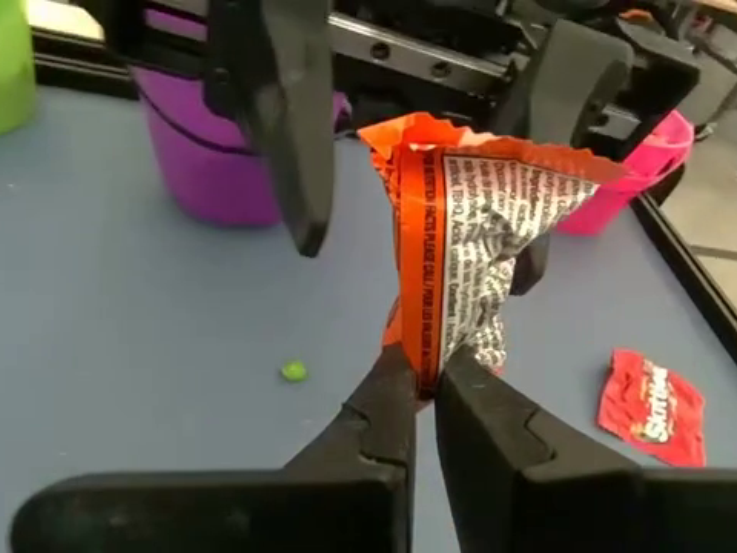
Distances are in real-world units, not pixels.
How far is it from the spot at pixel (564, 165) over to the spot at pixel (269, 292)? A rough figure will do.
27 centimeters

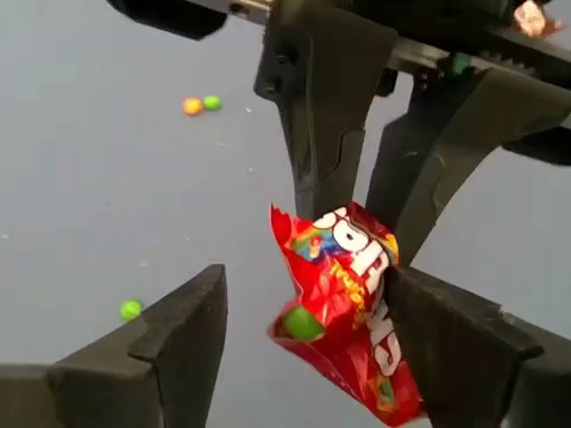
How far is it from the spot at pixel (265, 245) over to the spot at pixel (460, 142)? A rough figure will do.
20 centimeters

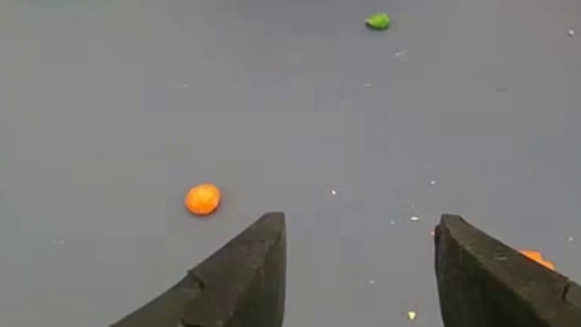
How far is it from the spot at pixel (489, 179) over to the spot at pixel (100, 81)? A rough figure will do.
21 centimeters

